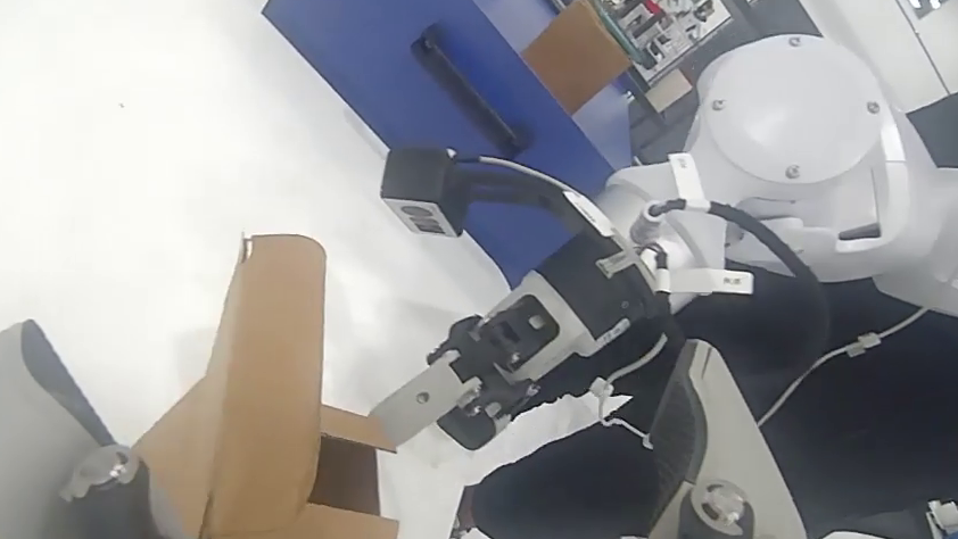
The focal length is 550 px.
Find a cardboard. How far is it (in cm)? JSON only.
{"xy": [572, 55], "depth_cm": 54.1}
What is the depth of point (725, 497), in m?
0.083
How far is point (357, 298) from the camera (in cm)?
41.0
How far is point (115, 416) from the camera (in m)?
0.251
